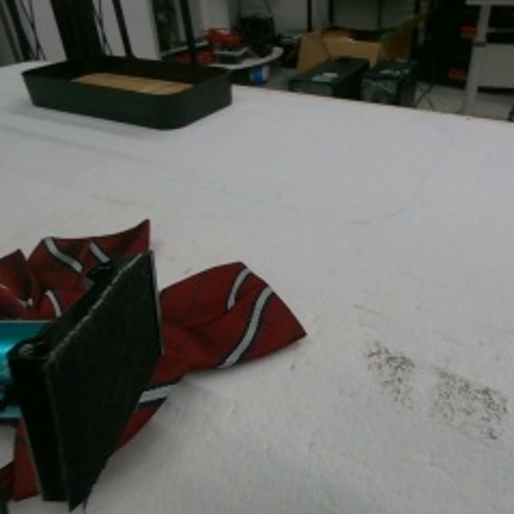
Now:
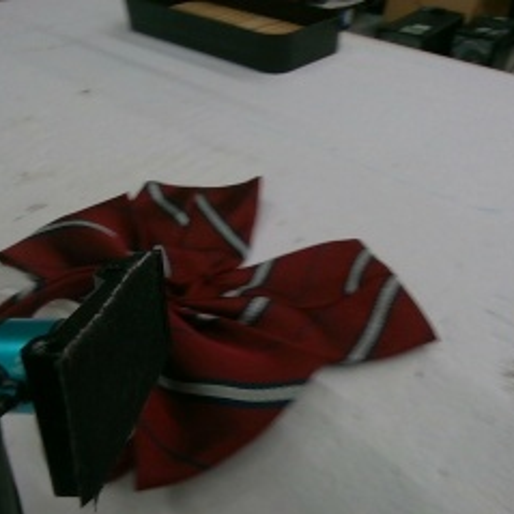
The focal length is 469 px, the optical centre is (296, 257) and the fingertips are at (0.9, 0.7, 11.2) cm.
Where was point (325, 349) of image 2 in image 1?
[203, 356]
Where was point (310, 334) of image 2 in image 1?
[190, 345]
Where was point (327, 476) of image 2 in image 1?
[206, 464]
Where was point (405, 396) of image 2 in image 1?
[279, 387]
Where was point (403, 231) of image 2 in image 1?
[282, 249]
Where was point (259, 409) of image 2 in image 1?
[143, 409]
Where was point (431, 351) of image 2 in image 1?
[302, 346]
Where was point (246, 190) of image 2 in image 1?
[136, 233]
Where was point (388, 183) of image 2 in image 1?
[270, 211]
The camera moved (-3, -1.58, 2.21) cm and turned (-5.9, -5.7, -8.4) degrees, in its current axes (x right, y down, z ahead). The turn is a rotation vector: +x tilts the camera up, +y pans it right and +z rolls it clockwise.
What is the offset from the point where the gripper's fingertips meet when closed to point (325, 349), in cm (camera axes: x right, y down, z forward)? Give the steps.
Match in image 1: (203, 356)
Lens distortion: small
Corrected for the turn = (203, 356) rotated by (5.9, 5.7, 8.4) degrees = (242, 295)
Parallax in x = 242 − 325 = -83 px
Pixels from centre = 242 − 296 = -54 px
Depth = (focal length × move right − pixels from centre × move ahead) ÷ parallax = (469 × (-3) − (-54) × 2.21) ÷ (-83) = (-1407 − (-119.34)) ÷ (-83) = -1287.66 ÷ (-83) = 15.5 cm
Right of the camera = (x − centre x) × depth ÷ focal length = (325 − 296) × 15.5 ÷ 469 = 1.0 cm
Down from the camera = (y − centre y) × depth ÷ focal length = (349 − 257) × 15.5 ÷ 469 = 3.0 cm
From the fingertips = (right, down, depth) − fingertips = (1.0, 3.0, 15.5) − (0.9, 0.7, 11.2) = (0.1, 2.3, 4.3) cm
Between the fingers? no
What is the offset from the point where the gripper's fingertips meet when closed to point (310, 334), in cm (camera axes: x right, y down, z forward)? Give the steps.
Match in image 1: (190, 345)
Lens distortion: small
Corrected for the turn = (190, 345) rotated by (5.9, 5.7, 8.4) degrees = (231, 282)
Parallax in x = 231 − 310 = -79 px
Pixels from centre = 231 − 296 = -65 px
Depth = (focal length × move right − pixels from centre × move ahead) ÷ parallax = (469 × (-3) − (-65) × 2.21) ÷ (-79) = (-1407 − (-143.65)) ÷ (-79) = -1263.35 ÷ (-79) = 16.0 cm
Right of the camera = (x − centre x) × depth ÷ focal length = (310 − 296) × 16.0 ÷ 469 = 0.5 cm
Down from the camera = (y − centre y) × depth ÷ focal length = (334 − 257) × 16.0 ÷ 469 = 2.6 cm
From the fingertips = (right, down, depth) − fingertips = (0.5, 2.6, 16.0) − (0.9, 0.7, 11.2) = (-0.4, 1.9, 4.8) cm
Between the fingers? no
